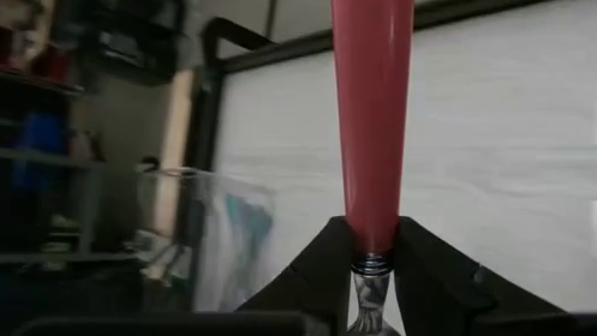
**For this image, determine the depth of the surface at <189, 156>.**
approx. 26.0 in

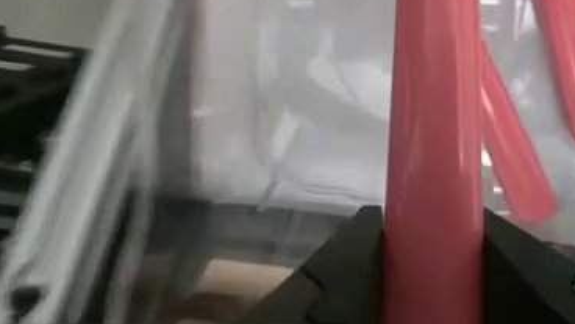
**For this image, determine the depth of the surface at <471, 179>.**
approx. 3.2 in

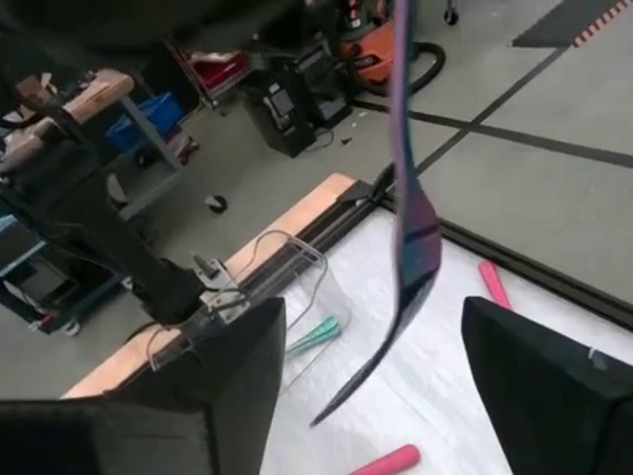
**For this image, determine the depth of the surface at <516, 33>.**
approx. 110.9 in

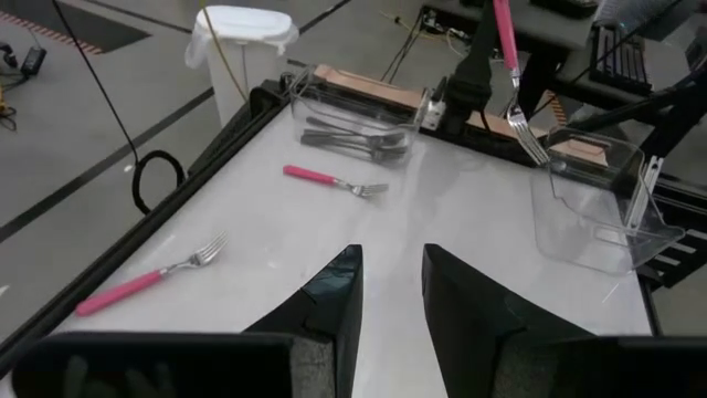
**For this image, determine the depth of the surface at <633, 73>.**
approx. 37.3 in

